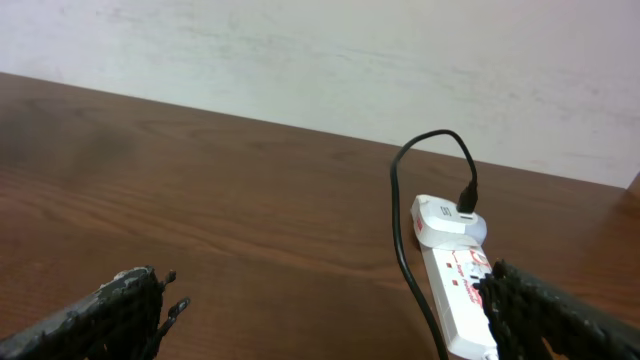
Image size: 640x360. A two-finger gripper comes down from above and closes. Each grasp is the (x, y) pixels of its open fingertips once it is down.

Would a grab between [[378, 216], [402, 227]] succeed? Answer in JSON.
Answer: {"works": true}

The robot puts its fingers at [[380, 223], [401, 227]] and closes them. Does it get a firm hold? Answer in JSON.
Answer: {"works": true}

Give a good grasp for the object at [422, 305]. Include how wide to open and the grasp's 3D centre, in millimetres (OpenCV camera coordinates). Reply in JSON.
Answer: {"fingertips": [[378, 221], [403, 224]], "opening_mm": 30, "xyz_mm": [89, 53, 390]}

